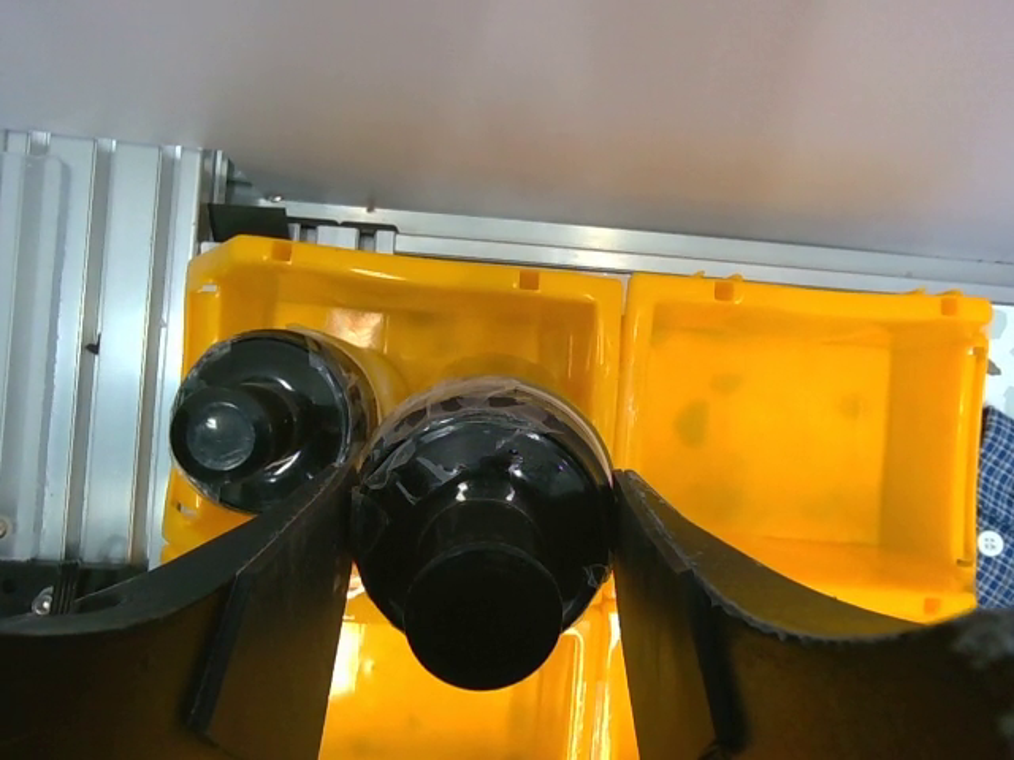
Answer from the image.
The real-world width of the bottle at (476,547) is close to 5.3 cm.
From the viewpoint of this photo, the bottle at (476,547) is 9.8 cm away.
